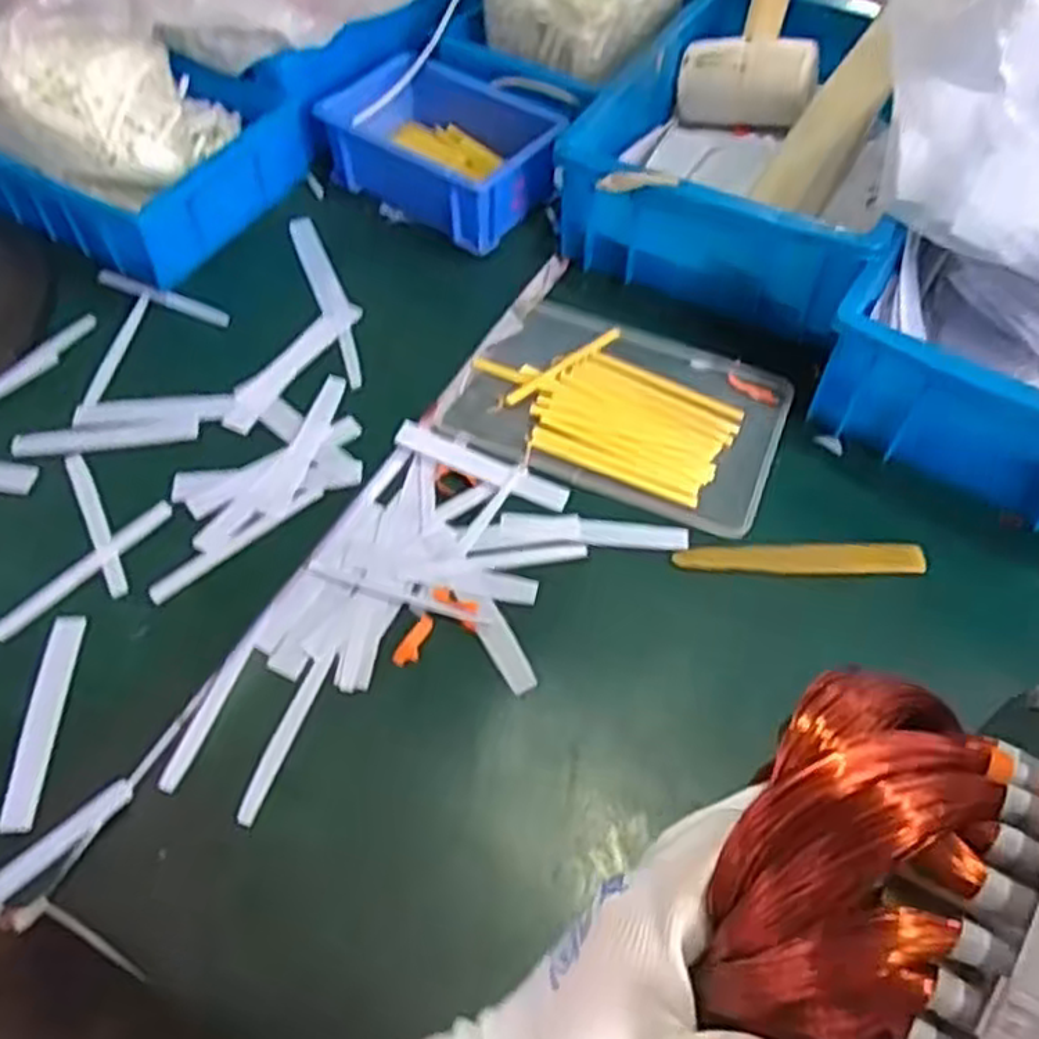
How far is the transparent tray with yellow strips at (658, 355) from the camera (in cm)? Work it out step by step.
Opposite edges: (464, 366), (771, 467)
True size ~ 18.5 cm
Size in pixels = sqrt((771 - 464)**2 + (467 - 366)**2) = 323 px
Focal length ~ 920 px
Distance from the camera = focal length * true size / size in pixels = 920 * 18.5 / 323 = 52.7 cm
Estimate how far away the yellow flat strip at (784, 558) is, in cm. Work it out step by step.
Opposite edges: (670, 559), (927, 559)
True size ~ 13.2 cm
Size in pixels = 927 - 670 = 257 px
Distance from the camera = focal length * true size / size in pixels = 920 * 13.2 / 257 = 47.3 cm
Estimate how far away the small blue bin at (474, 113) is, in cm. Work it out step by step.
Opposite edges: (330, 95), (545, 202)
True size ~ 16.0 cm
Size in pixels = sqrt((545 - 330)**2 + (202 - 95)**2) = 240 px
Distance from the camera = focal length * true size / size in pixels = 920 * 16.0 / 240 = 61.3 cm
